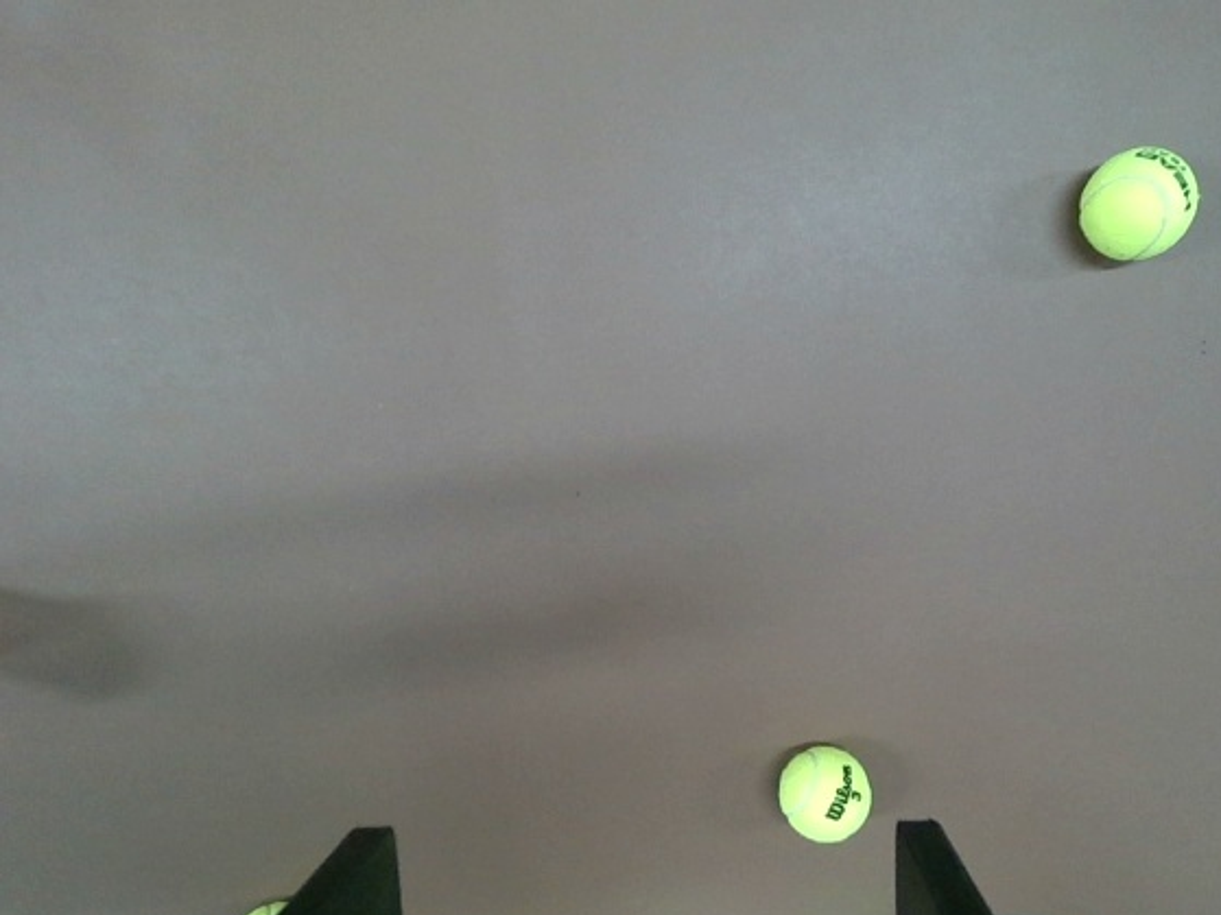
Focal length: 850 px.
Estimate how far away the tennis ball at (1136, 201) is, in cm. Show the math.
Physical size ≈ 6.3 cm
Opposite edges: (1102, 167), (1176, 241)
Size in the image = sqrt((1176 - 1102)^2 + (241 - 167)^2) = 105 px
Distance from the camera = focal length * physical size / size in the image = 850 * 6.3 / 105 = 51.0 cm
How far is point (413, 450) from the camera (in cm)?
60.4
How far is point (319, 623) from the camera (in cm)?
63.8
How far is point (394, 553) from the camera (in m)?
0.62
